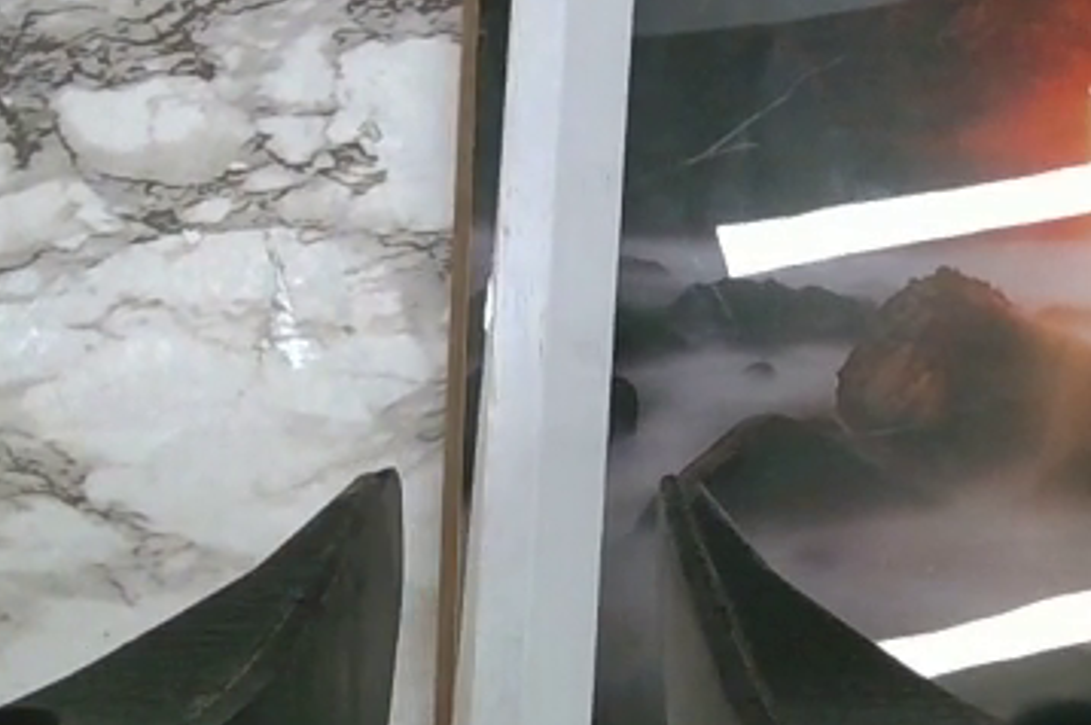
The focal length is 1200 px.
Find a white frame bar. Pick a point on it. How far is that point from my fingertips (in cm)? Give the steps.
Where the fingertips would meet: at (528, 504), depth ~ 14.9 cm
White frame bar: at (528, 619), depth ~ 25.5 cm
Forward = object depth - fingertip depth = 25.5 - 14.9 = 10.6 cm
Right of the fingertips ~ -0.5 cm
Down from the fingertips ~ 3.8 cm
Total distance = sqrt(forward**2 + right**2 + down**2) = sqrt(10.6**2 + (-0.5)**2 + 3.8**2) = 11.3 cm
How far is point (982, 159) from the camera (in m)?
0.26
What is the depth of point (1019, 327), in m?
0.27
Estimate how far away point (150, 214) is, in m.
0.25
